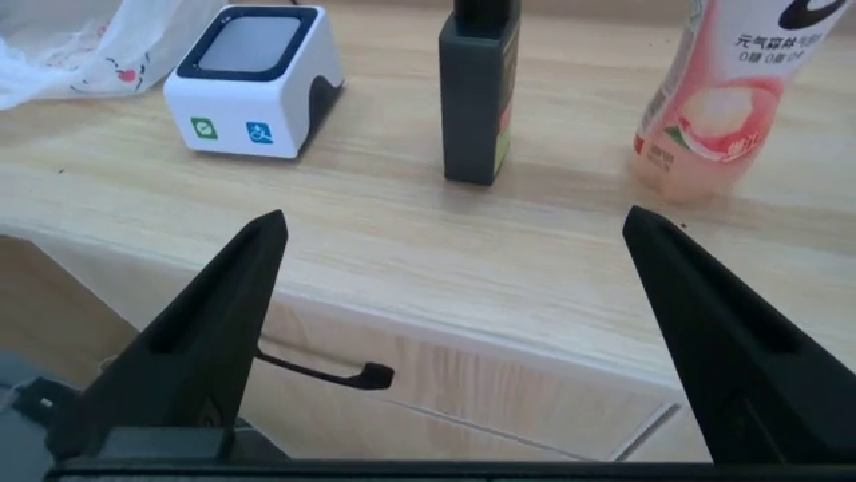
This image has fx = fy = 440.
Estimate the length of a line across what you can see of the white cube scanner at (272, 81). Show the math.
True size ≈ 13.2 cm
Opposite edges: (166, 81), (343, 81)
Size in the image = 343 - 166 = 177 px
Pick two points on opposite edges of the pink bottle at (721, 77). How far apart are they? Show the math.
True size ≈ 5.7 cm
Opposite edges: (678, 51), (775, 110)
Size in the image = √((775 - 678)² + (110 - 51)²) = 114 px
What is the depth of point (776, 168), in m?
0.29
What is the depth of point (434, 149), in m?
0.33
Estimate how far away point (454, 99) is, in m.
0.25
